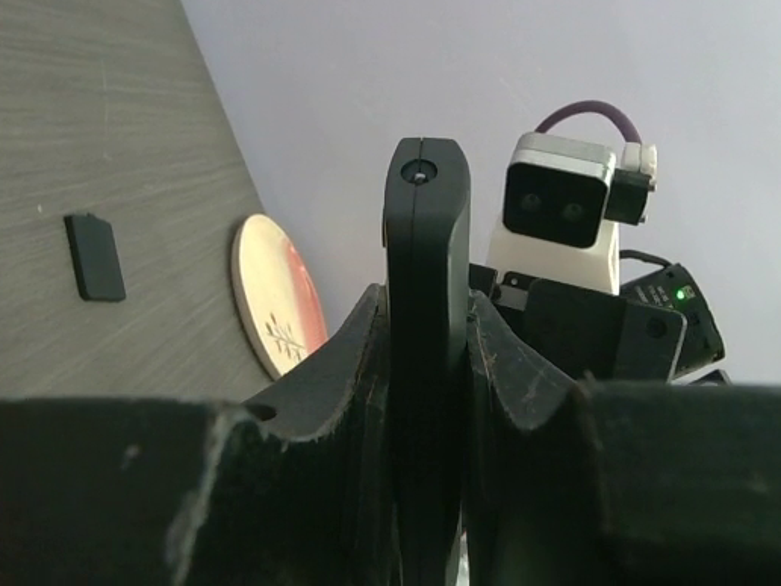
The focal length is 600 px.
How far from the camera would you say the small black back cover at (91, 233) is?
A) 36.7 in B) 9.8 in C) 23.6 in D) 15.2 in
D
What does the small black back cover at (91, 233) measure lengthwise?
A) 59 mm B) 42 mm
A
